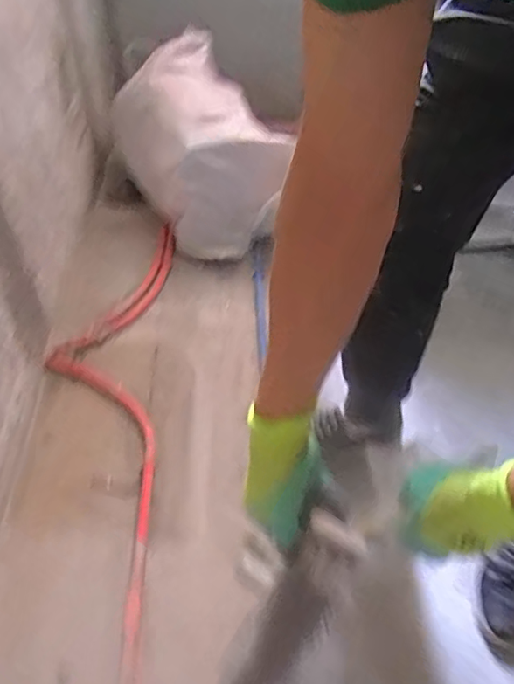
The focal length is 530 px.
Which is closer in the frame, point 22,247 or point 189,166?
point 22,247

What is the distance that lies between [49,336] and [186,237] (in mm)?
355

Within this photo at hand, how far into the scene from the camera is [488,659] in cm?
69.0

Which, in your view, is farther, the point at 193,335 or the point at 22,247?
the point at 193,335

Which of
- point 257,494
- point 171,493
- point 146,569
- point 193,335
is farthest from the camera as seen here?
point 193,335

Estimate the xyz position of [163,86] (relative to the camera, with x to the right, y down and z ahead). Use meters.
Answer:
(-0.208, -0.564, 1.182)

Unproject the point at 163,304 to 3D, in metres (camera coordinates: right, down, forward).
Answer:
(-0.201, -0.080, 1.142)

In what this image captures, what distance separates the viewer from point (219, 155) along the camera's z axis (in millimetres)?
1139

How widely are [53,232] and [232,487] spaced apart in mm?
623

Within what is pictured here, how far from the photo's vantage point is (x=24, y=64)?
958mm

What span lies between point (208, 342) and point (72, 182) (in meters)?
0.499

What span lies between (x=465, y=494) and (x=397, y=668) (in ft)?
1.260

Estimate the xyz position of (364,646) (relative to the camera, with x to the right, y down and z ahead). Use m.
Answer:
(0.141, 0.400, 0.704)

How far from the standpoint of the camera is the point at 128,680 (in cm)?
66.7

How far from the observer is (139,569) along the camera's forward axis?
758 millimetres

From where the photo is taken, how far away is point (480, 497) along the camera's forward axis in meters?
0.434

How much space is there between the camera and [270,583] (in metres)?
0.568

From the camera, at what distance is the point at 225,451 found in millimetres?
888

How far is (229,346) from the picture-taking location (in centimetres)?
106.8

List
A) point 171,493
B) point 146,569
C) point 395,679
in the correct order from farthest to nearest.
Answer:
point 171,493, point 146,569, point 395,679

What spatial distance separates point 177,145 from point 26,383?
58.0cm

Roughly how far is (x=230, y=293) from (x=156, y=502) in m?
0.496
